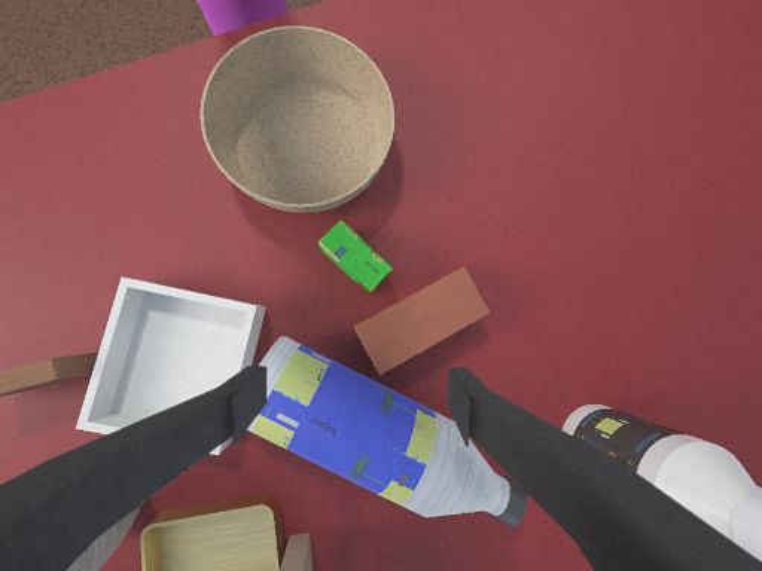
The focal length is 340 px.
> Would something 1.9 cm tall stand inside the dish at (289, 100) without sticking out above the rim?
yep
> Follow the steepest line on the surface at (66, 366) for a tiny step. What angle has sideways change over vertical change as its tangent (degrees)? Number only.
0
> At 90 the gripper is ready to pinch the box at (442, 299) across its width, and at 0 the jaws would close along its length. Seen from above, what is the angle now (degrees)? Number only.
29
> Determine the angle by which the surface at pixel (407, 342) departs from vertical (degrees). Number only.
90
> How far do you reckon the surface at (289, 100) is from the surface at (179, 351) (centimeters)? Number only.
23.2
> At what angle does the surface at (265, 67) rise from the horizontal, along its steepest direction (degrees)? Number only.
71
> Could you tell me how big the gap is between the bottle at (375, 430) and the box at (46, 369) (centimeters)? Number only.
12.0
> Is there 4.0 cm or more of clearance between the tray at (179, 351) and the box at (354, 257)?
yep
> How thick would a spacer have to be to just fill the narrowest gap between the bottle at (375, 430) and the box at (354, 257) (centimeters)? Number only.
5.8
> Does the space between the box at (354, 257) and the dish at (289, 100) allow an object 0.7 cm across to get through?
yep
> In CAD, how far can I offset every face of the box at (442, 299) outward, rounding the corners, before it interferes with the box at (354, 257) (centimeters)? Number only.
1.7
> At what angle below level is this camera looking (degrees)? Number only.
83
